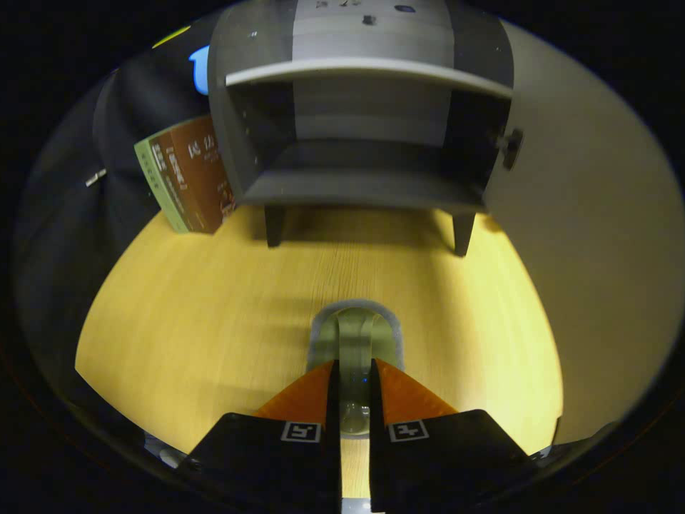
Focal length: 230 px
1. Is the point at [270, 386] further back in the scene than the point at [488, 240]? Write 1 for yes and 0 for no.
0
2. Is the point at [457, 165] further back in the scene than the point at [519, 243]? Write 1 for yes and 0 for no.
1
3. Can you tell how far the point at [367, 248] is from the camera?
383 millimetres
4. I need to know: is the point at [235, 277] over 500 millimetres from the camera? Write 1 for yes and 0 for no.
0
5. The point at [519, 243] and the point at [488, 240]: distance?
219 millimetres
